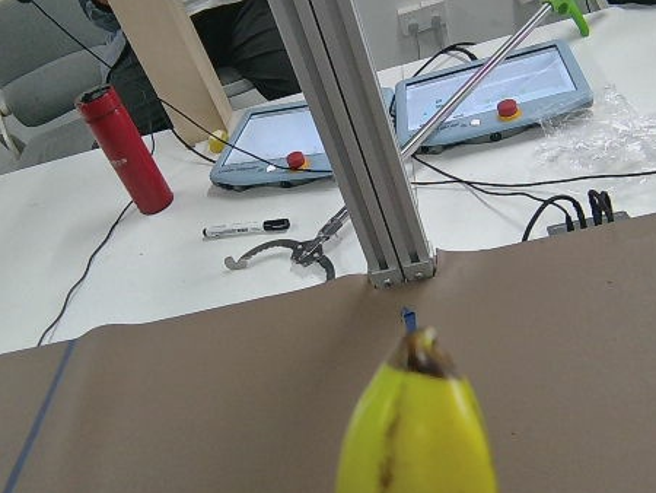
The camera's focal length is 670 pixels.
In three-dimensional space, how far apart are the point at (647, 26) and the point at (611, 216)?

I'd say 56.1 cm.

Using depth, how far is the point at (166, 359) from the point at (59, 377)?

13.3 cm

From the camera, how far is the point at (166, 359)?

Around 72.6 cm.

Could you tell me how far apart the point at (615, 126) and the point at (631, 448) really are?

That's roughly 55.7 cm.

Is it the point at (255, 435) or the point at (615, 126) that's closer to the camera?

The point at (255, 435) is closer.

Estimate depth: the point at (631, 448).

Looks like 49.0 cm.

